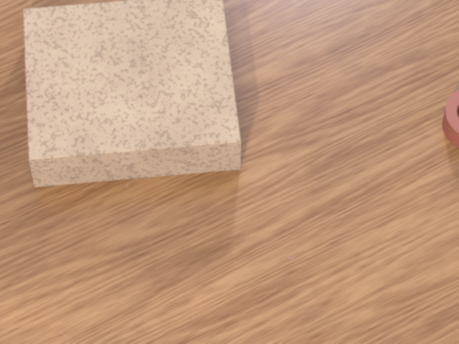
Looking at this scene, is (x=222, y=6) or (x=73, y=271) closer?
(x=73, y=271)

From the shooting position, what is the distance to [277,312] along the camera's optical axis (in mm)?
1027

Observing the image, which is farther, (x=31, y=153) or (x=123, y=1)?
(x=123, y=1)

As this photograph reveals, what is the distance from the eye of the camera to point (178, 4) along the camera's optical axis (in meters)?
1.11

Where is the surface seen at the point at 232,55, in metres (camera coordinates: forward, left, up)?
(1.139, -0.002, 0.092)

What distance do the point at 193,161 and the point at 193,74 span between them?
67 mm

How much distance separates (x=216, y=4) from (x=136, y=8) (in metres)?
0.06

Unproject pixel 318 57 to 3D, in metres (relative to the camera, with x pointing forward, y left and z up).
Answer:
(1.139, -0.070, 0.091)

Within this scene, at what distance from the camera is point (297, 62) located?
1.14m

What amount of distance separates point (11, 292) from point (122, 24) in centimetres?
22.4

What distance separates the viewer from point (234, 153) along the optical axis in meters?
1.06

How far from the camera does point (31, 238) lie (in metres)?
1.05

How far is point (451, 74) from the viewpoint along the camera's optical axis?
1132mm

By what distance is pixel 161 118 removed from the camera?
1.06 meters

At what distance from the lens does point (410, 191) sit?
1.08 m

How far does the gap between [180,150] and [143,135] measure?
0.03 meters

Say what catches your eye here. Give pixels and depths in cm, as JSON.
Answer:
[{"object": "box", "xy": [129, 91], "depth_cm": 107.2}]
